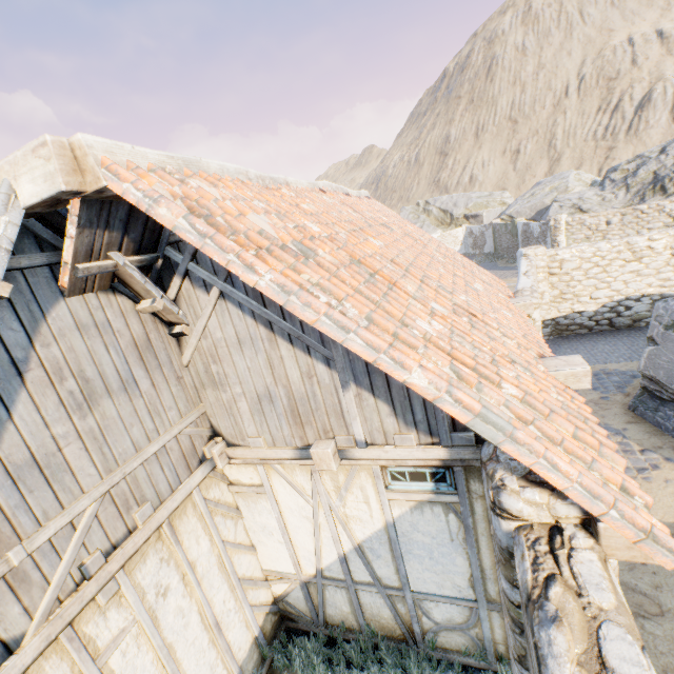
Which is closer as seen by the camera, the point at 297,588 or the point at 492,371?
the point at 492,371

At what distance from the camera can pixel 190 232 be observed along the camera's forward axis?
210 cm

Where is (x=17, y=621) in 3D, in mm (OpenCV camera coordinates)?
(-2041, 1819, 2152)

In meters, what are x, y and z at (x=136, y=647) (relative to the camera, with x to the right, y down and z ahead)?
(-1.78, 2.75, 2.99)

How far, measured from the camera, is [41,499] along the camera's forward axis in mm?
2350

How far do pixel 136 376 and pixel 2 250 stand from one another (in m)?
1.38

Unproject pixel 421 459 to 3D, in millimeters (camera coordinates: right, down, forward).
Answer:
(777, 1125, 3090)

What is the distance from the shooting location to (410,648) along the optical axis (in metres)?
4.07

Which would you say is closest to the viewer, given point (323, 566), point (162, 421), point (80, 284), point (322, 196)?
point (80, 284)

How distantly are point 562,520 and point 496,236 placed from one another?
33.5 metres

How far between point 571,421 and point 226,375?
3.17m

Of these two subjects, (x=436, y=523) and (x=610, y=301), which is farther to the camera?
(x=610, y=301)

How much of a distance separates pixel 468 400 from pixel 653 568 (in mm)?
4977

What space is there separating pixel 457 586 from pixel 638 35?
270 ft

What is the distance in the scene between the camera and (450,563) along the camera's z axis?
3.59m

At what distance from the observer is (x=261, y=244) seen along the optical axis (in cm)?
241

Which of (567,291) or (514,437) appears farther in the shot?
(567,291)

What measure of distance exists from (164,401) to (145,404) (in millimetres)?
209

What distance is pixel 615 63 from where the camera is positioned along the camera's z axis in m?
51.1

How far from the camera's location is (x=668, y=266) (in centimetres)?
1033

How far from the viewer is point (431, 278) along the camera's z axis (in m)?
4.42

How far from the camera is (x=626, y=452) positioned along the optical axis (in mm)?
6375

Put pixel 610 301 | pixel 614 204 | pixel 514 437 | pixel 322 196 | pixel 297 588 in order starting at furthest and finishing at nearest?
pixel 614 204 > pixel 610 301 > pixel 322 196 > pixel 297 588 > pixel 514 437
